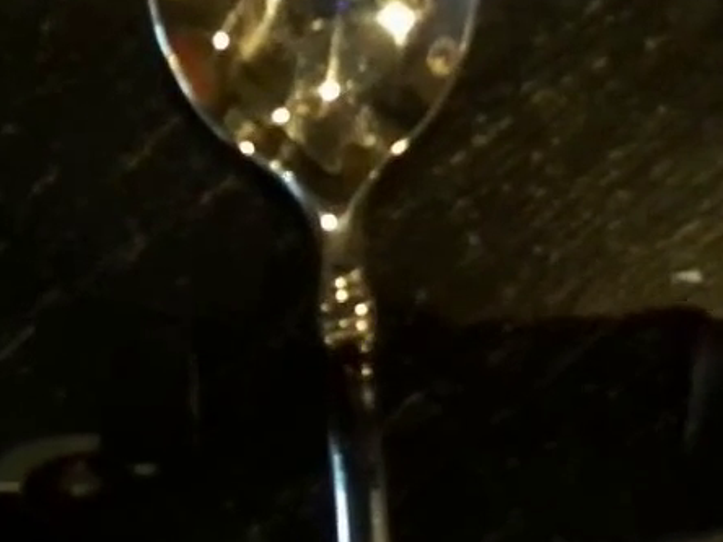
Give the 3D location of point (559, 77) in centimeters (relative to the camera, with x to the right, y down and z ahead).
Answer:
(2.6, -2.6, 16.6)

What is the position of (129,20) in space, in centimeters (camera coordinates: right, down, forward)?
(-3.1, -3.4, 15.8)

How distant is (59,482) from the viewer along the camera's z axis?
0.380ft

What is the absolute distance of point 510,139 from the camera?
0.166m

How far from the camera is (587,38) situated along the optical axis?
0.544ft

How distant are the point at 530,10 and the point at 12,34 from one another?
0.230ft

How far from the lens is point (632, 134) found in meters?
0.168

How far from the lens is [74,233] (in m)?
0.160

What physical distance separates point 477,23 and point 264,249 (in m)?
0.042

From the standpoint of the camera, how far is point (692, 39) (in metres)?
0.167

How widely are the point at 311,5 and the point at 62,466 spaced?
0.224 ft

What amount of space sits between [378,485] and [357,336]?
21mm

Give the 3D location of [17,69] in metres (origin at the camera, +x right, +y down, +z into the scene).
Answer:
(-0.047, -0.027, 0.157)

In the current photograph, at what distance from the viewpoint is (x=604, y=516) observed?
0.566ft

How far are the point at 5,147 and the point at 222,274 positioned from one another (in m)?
0.034

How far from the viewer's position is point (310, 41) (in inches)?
6.06

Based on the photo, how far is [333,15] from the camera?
0.504 feet

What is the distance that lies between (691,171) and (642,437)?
3.7cm
